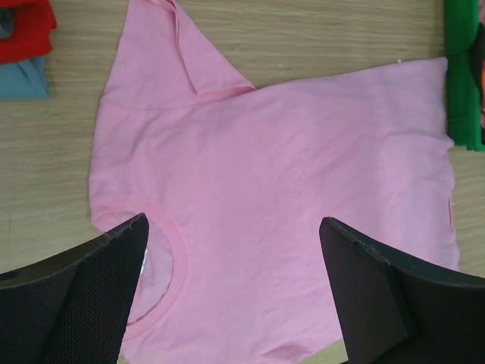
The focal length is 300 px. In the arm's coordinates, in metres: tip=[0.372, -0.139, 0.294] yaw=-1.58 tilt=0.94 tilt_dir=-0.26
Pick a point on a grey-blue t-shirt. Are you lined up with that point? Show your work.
Grey-blue t-shirt: at (23, 76)
Where the gripper would land, going straight down: (173, 200)
Error right in the picture ≈ -0.167 m
Error up in the picture ≈ 0.138 m
Picture right, in the arm's axes = (cos(yaw), sin(yaw)) = (cos(-1.58), sin(-1.58)) = (-0.009, -1.000)
Picture up, in the arm's axes = (-sin(yaw), cos(yaw)) = (1.000, -0.009)
Move = error right × picture right + error up × picture up = -0.167 × (-0.009, -1.000) + 0.138 × (1.000, -0.009) = (0.140, 0.166) m
Goal = tip + move = (0.372, -0.139) + (0.140, 0.166) = (0.512, 0.027) m
Length of the move = √(0.140² + 0.166²) = 0.217 m
Lined up (within 0.02 m)? 0.217 ≥ 0.02, so no
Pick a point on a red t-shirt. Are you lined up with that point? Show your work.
Red t-shirt: at (26, 26)
Where the gripper would land, going straight down: (173, 200)
Error right in the picture ≈ -0.153 m
Error up in the picture ≈ 0.177 m
Picture right, in the arm's axes = (cos(yaw), sin(yaw)) = (cos(-1.58), sin(-1.58)) = (-0.009, -1.000)
Picture up, in the arm's axes = (-sin(yaw), cos(yaw)) = (1.000, -0.009)
Move = error right × picture right + error up × picture up = -0.153 × (-0.009, -1.000) + 0.177 × (1.000, -0.009) = (0.178, 0.151) m
Goal = tip + move = (0.372, -0.139) + (0.178, 0.151) = (0.550, 0.012) m
Length of the move = √(0.178² + 0.151²) = 0.233 m
Lined up (within 0.02 m)? 0.233 ≥ 0.02, so no
